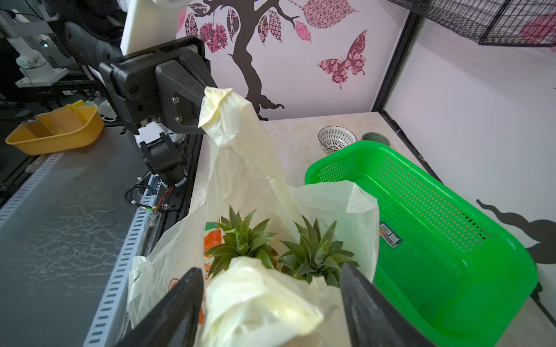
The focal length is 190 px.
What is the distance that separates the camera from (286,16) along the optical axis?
593 millimetres

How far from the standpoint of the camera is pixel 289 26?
61.0 centimetres

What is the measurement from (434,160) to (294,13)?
60.1 centimetres

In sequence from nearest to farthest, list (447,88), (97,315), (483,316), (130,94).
(130,94)
(483,316)
(97,315)
(447,88)

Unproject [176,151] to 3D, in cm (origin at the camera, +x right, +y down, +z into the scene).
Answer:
(-23.5, -3.7, 48.5)

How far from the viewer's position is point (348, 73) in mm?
723

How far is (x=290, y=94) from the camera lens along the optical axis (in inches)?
30.14

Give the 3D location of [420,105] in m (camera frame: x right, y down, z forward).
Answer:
(0.486, -0.186, 0.633)

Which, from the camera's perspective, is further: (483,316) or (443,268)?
(443,268)

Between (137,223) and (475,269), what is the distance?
0.76 metres

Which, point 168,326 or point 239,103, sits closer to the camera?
point 168,326

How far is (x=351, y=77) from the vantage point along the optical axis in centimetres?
73.0

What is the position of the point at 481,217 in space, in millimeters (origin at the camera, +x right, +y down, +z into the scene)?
(412, 93, 381)

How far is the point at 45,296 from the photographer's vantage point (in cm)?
39.4

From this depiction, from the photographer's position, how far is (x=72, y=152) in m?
0.67

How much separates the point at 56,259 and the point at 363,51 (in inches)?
39.81

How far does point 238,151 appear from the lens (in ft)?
0.56

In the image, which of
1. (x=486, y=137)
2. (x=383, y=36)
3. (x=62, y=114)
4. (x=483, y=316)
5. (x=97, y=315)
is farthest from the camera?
(x=62, y=114)

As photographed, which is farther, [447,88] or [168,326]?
[447,88]

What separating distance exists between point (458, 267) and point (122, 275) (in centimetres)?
71.6

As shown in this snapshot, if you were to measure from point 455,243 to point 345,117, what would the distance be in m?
0.49

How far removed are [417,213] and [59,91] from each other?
5.379 feet

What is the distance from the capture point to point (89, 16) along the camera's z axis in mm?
175
